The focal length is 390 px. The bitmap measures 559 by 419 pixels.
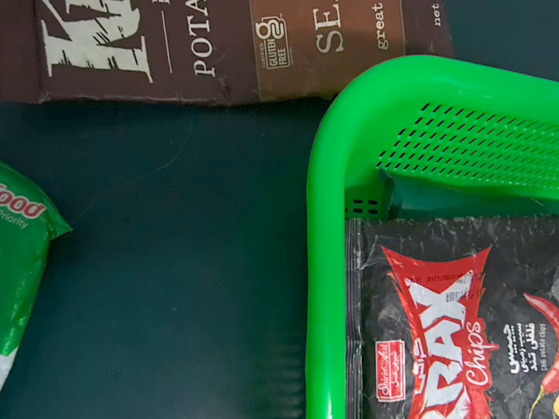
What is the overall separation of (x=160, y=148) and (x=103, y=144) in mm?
31

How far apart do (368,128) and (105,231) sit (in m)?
0.156

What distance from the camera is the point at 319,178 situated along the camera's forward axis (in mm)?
170

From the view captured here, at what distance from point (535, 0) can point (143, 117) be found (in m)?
0.351

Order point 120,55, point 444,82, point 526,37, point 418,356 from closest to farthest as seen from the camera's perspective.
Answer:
1. point 444,82
2. point 418,356
3. point 120,55
4. point 526,37

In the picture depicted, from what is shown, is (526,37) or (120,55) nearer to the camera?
(120,55)

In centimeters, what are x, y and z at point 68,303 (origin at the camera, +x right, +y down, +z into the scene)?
(-11.5, 4.9, 22.4)

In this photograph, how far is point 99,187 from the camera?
0.778 feet

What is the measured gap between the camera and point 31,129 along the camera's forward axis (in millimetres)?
234

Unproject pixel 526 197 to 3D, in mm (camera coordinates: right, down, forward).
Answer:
(197, -9, 297)

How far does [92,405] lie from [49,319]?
49mm

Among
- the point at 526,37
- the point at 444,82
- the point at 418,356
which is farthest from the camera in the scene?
the point at 526,37

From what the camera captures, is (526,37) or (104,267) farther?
(526,37)

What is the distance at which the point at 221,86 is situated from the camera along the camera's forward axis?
10.09 inches

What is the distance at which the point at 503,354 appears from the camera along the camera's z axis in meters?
0.227

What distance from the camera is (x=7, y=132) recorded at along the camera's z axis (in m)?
0.231

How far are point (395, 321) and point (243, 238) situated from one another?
105 millimetres

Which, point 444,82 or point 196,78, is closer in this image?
point 444,82

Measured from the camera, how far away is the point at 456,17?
1.050ft

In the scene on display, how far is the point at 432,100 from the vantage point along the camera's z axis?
7.88 inches

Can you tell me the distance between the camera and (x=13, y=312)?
0.192 metres

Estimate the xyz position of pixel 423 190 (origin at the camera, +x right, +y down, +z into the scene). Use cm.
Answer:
(9.9, -1.2, 26.2)

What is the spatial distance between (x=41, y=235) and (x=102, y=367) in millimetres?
77
